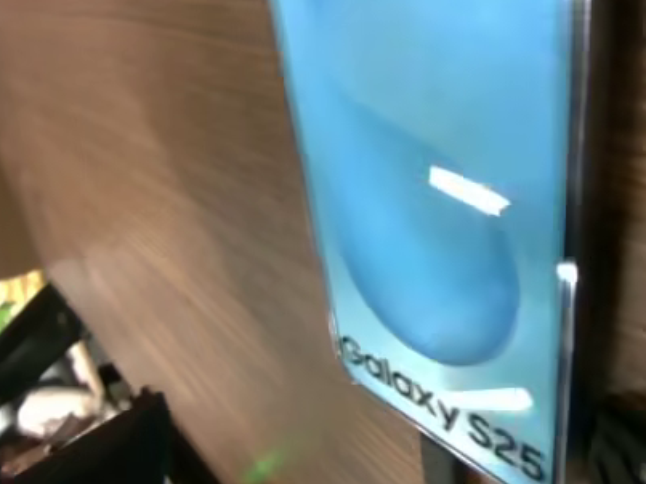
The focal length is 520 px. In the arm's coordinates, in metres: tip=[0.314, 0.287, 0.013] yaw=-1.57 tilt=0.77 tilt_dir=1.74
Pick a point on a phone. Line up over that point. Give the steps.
Phone: pixel (435, 36)
Going straight down, the gripper lands at: (448, 368)
Error right in the picture ≈ -0.007 m
Error up in the picture ≈ 0.064 m
Picture right, in the arm's axes = (cos(yaw), sin(yaw)) = (cos(-1.57), sin(-1.57)) = (0.001, -1.000)
Picture up, in the arm's axes = (-sin(yaw), cos(yaw)) = (1.000, 0.001)
Move = error right × picture right + error up × picture up = -0.007 × (0.001, -1.000) + 0.064 × (1.000, 0.001) = (0.064, 0.007) m
New position = tip + move = (0.314, 0.287) + (0.064, 0.007) = (0.378, 0.294) m
Distance to move = √(0.064² + 0.007²) = 0.064 m
Lined up before moving (within 0.02 m)? 0.064 ≥ 0.02, so no
